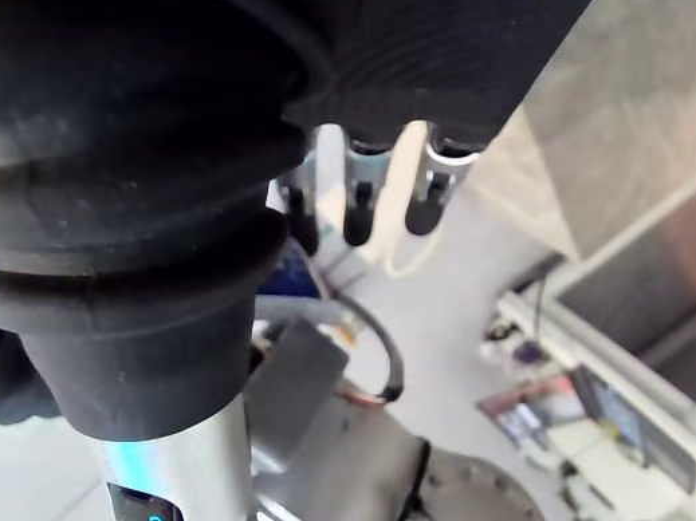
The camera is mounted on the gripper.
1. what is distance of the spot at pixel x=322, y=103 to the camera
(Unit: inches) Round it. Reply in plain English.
In this image, the depth of the spot at pixel x=322, y=103 is roughly 3 in.
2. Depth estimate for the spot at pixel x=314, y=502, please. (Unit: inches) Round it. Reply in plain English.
The spot at pixel x=314, y=502 sits 6 in from the camera.
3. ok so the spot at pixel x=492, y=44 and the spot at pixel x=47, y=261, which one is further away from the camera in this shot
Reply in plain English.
Comparing the spot at pixel x=492, y=44 with the spot at pixel x=47, y=261, the object at greater depth is the spot at pixel x=492, y=44.
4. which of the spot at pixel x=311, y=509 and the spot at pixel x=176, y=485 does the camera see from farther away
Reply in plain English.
Measured from the camera, the farther of the spot at pixel x=311, y=509 and the spot at pixel x=176, y=485 is the spot at pixel x=311, y=509.
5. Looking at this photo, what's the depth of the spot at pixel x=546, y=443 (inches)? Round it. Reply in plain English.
From where the picture was taken, the spot at pixel x=546, y=443 is about 41 in away.
